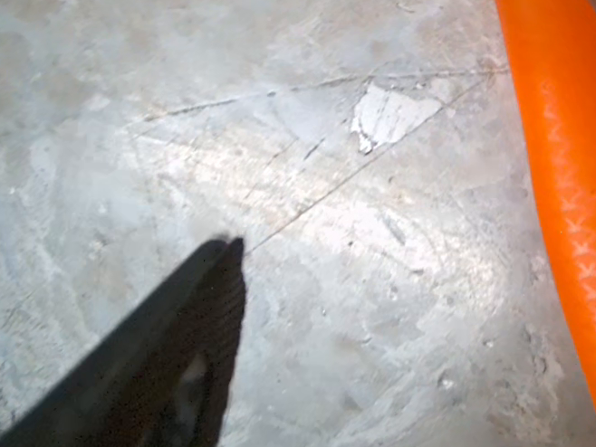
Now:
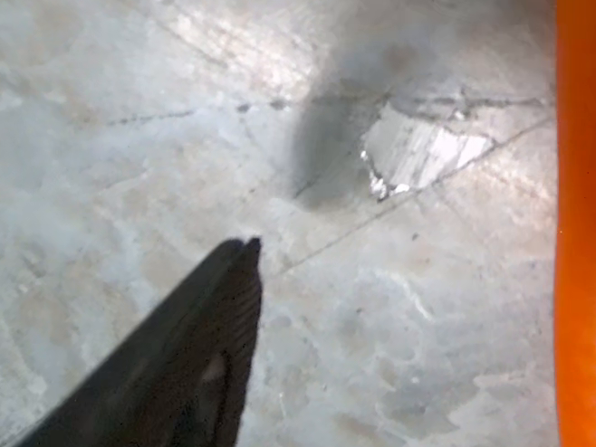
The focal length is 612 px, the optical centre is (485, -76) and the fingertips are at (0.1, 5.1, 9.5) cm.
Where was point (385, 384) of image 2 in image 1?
[369, 303]
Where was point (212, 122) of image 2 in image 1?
[249, 106]
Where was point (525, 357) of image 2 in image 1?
[469, 266]
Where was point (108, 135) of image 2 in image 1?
[171, 122]
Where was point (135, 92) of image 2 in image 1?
[194, 88]
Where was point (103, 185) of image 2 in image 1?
[165, 162]
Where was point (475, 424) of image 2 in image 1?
[435, 329]
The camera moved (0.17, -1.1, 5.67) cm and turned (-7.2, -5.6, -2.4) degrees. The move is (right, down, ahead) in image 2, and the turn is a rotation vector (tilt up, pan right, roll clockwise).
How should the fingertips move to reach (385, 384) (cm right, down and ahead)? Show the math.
Same point in image 1: (369, 303)
Lens distortion: small
With the camera's turn undone = (369, 303) rotated by (7.2, 5.6, 2.4) degrees = (423, 196)
Parallax in y = 196 - 384 = -188 px
Pixels from centre = 196 - (-76) = 272 px
Depth = (focal length * move down - pixels from centre * move ahead) / parallax = (612 * (-1.1) - 272 * 5.67) / (-188) = (-673.2 - 1542.24) / (-188) = -2215.44 / (-188) = 11.8 cm
Right of the camera: about -2.0 cm
Down from the camera: about 8.3 cm
Offset = (right, down, depth) - fingertips = (-2.0, 8.3, 11.8) - (0.1, 5.1, 9.5) = (-2.1, 3.2, 2.3) cm
Would closing now pinch that exact spot? no
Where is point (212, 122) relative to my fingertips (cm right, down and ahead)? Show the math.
Same point in image 1: (249, 106)
Lens distortion: small
With the camera's turn undone = (249, 106) rotated by (7.2, 5.6, 2.4) degrees = (315, 12)
Parallax in y = 12 - 122 = -110 px
Pixels from centre = 12 - (-76) = 88 px
Depth = (focal length * move down - pixels from centre * move ahead) / parallax = (612 * (-1.1) - 88 * 5.67) / (-110) = (-673.2 - 498.96) / (-110) = -1172.16 / (-110) = 10.7 cm
Right of the camera: about -4.8 cm
Down from the camera: about 3.2 cm
Offset = (right, down, depth) - fingertips = (-4.8, 3.2, 10.7) - (0.1, 5.1, 9.5) = (-4.9, -1.9, 1.2) cm
Would closing now pinch that exact spot? no
